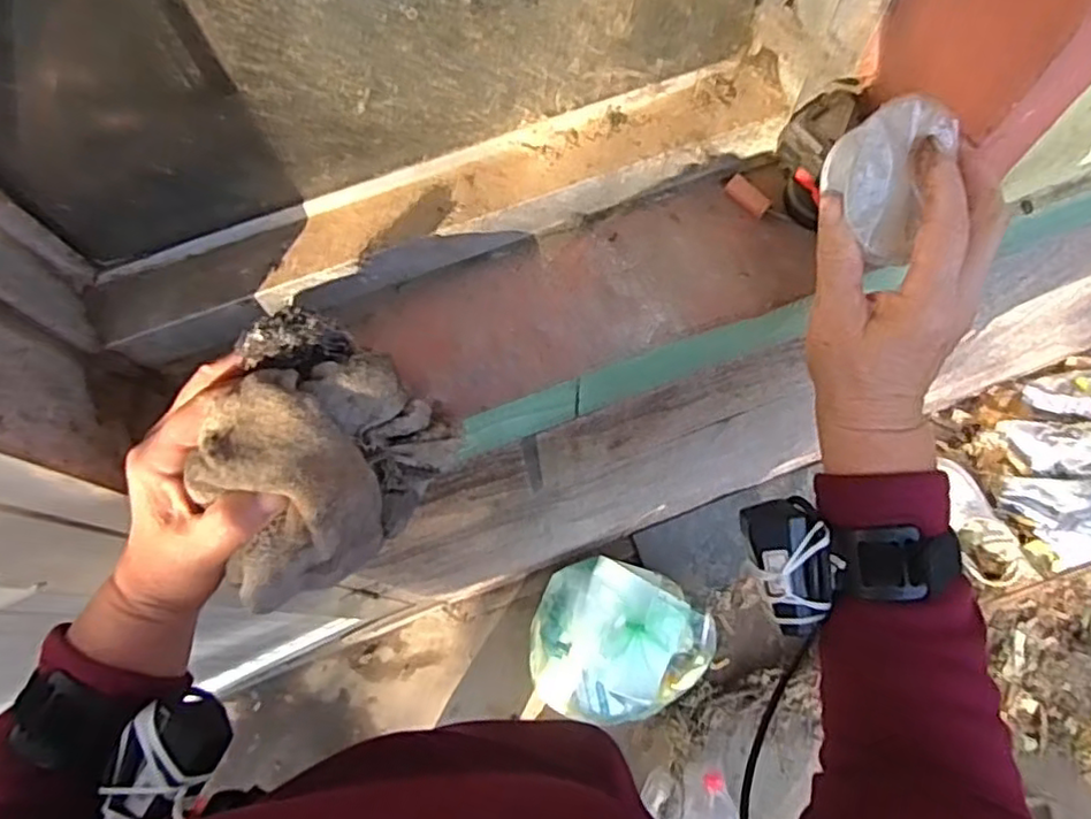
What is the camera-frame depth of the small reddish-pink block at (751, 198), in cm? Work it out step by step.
Opposite edges: (729, 179), (766, 213)
Real size parallel to the image plane ≈ 3.1 cm
Size in the image = √((766 − 729)² + (213 − 179)²) = 50 px
Focal length ≈ 720 px
Distance = focal length × real size / size in the image = 720 × 3.1 / 50 = 44.6 cm
